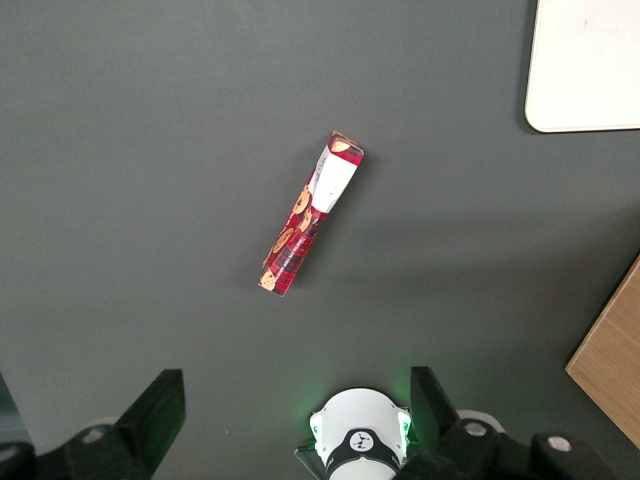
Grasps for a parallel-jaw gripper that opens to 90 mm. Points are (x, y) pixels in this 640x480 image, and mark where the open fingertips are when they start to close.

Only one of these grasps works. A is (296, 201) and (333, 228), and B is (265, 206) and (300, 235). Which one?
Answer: A

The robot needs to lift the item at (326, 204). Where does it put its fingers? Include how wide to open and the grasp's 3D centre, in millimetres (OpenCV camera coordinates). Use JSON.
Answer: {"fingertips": [[282, 218], [343, 219]], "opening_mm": 86, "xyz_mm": [-14, -37, 548]}

